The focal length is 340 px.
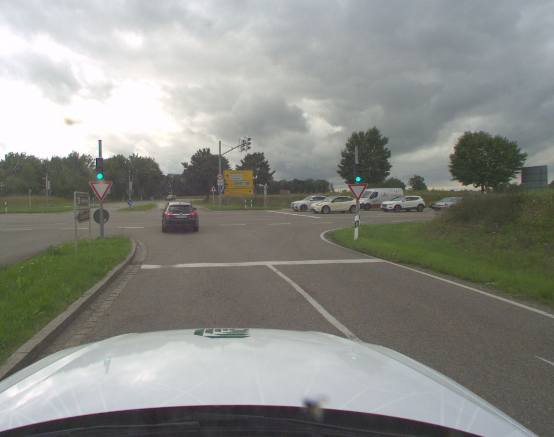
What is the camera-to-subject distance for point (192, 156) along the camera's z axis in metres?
67.0

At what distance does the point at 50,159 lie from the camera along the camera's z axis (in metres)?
69.1

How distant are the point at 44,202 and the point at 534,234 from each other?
5721 centimetres

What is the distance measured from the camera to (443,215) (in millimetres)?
15436

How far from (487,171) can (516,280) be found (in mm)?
53799

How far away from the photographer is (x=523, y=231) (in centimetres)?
1085

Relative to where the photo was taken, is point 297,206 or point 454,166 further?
point 454,166

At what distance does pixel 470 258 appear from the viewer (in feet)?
34.2

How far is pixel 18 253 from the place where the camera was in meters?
9.68

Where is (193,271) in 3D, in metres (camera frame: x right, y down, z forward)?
(-1.94, 1.17, 7.46)

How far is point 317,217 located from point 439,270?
1811cm

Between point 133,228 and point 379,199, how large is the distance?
2863cm

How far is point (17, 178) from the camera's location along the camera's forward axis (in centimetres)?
5532

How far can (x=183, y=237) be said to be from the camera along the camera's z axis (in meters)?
14.2

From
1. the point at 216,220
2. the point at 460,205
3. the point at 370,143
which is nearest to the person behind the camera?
the point at 460,205

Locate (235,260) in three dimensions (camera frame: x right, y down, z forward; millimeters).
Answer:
(-1200, 1100, 9056)

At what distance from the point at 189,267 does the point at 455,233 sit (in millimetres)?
9811

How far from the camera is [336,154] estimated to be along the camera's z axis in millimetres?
15459

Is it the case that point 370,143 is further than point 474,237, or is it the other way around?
point 370,143

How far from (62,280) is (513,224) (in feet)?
40.2

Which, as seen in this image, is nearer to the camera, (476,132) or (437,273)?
(437,273)

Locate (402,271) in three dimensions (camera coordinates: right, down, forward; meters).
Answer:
(2.59, 1.10, 8.00)

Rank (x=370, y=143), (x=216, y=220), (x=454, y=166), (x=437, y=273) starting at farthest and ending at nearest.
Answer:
(x=454, y=166), (x=370, y=143), (x=216, y=220), (x=437, y=273)
